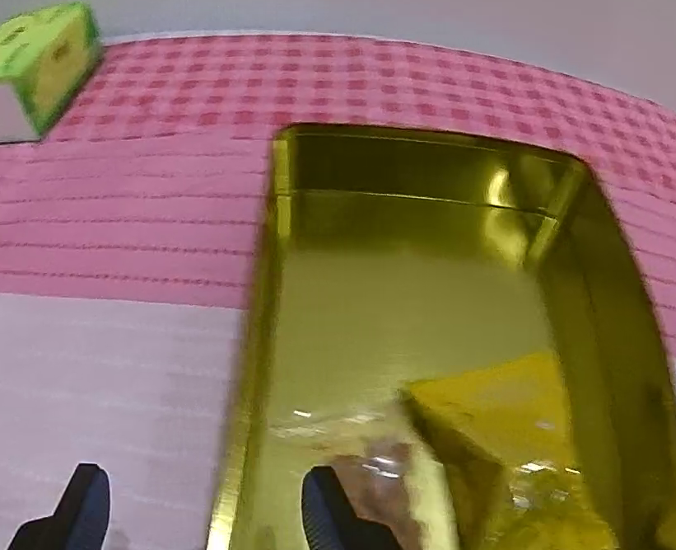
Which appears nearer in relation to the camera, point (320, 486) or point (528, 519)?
point (320, 486)

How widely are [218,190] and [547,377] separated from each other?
0.663 ft

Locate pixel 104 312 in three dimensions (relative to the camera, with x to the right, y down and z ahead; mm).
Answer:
(-114, 17, 230)

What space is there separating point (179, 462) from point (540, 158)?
0.235 metres

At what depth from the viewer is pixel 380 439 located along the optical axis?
201mm

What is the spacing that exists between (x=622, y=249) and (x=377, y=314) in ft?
0.424

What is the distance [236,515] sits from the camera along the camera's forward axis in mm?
141

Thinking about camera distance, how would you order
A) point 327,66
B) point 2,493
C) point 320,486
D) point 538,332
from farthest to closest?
point 327,66
point 538,332
point 2,493
point 320,486

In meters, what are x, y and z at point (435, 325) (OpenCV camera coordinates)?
(0.047, 0.023, 0.238)

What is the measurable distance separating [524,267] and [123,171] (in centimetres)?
24.6

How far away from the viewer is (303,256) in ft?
0.845

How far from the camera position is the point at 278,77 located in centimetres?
37.2

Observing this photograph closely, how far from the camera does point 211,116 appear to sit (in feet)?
1.100

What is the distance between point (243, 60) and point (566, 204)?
10.67 inches

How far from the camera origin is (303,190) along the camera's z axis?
0.279 metres

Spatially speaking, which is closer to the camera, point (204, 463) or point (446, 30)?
point (204, 463)

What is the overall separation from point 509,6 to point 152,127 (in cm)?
32.2

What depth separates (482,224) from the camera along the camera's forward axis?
11.09 inches

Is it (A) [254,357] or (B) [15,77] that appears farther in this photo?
(B) [15,77]

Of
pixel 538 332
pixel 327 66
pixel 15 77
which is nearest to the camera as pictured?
pixel 538 332

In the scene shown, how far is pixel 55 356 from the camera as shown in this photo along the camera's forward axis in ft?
0.697

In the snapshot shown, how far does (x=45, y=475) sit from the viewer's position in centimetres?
17.6

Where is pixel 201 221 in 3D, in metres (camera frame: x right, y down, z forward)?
(-0.074, -0.030, 0.272)
